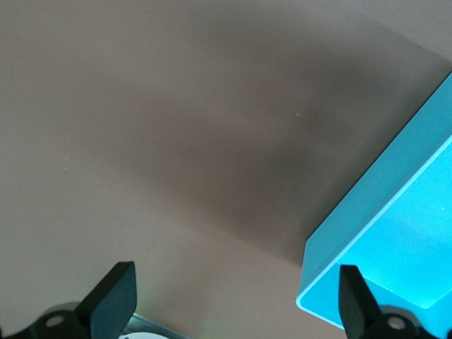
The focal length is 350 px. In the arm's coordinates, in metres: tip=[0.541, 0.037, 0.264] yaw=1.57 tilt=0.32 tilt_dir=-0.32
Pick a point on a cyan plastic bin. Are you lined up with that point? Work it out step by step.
Cyan plastic bin: at (441, 226)
Where the gripper would land: (275, 104)
Error right in the picture ≈ 0.220 m
Error up in the picture ≈ -0.161 m
Picture right, in the arm's axes = (cos(yaw), sin(yaw)) = (cos(1.57), sin(1.57)) = (0.001, 1.000)
Picture up, in the arm's axes = (-sin(yaw), cos(yaw)) = (-1.000, 0.001)
Move = error right × picture right + error up × picture up = 0.220 × (0.001, 1.000) + (-0.161) × (-1.000, 0.001) = (0.161, 0.220) m
Target = tip + move = (0.541, 0.037) + (0.161, 0.220) = (0.702, 0.257) m
Length of the move = √(0.161² + 0.220²) = 0.273 m
Lined up (within 0.02 m)? 0.273 ≥ 0.02, so no
